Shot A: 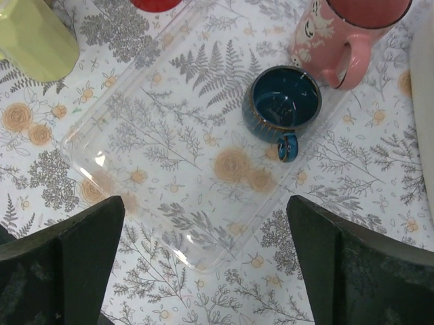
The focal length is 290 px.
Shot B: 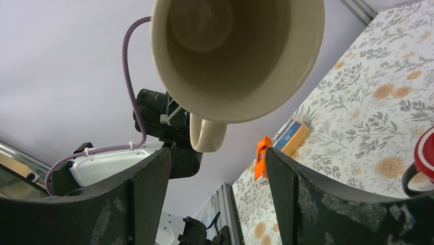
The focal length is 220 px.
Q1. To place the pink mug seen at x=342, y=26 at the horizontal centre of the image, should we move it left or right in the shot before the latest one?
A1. left

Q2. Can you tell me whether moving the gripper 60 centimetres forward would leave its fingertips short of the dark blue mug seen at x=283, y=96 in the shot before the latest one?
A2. no

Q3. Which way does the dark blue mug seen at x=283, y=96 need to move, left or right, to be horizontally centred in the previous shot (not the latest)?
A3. left

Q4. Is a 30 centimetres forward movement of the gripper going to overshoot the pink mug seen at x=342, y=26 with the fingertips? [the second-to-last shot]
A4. yes

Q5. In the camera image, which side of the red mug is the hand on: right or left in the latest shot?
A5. left

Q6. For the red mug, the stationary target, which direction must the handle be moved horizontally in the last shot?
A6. right

